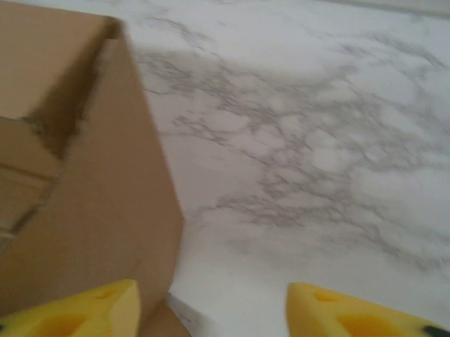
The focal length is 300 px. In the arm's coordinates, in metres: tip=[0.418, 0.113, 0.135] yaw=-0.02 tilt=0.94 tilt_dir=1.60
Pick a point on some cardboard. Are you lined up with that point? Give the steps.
Cardboard: at (73, 211)
Where the gripper would land if it went straight down: (224, 321)
Offset right in the image ≈ -0.041 m
Offset up in the image ≈ 0.021 m
Image right, in the arm's axes = (cos(yaw), sin(yaw)) = (cos(-0.02), sin(-0.02)) = (1.000, -0.020)
Image up, in the arm's axes = (-sin(yaw), cos(yaw)) = (0.020, 1.000)
Move = offset right × image right + offset up × image up = -0.041 × (1.000, -0.020) + 0.021 × (0.020, 1.000) = (-0.041, 0.022) m
New position = tip + move = (0.418, 0.113) + (-0.041, 0.022) = (0.377, 0.135) m
Length of the move = √((-0.041)² + 0.022²) = 0.047 m
Lined up (within 0.02 m)? 0.047 ≥ 0.02, so no
